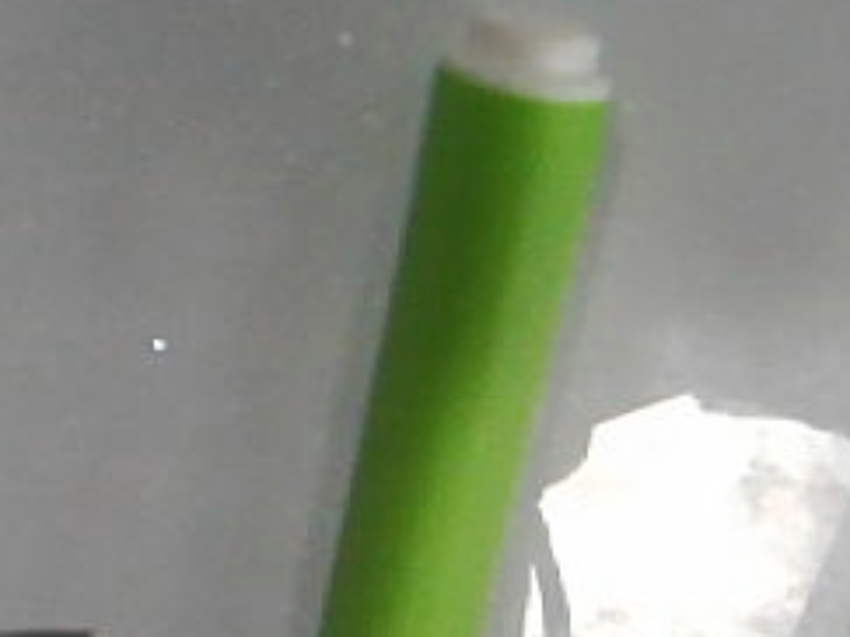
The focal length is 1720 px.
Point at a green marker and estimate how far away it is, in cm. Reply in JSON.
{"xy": [522, 103], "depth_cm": 14.4}
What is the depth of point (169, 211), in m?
0.163
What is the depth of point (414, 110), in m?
0.160
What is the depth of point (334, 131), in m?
0.160
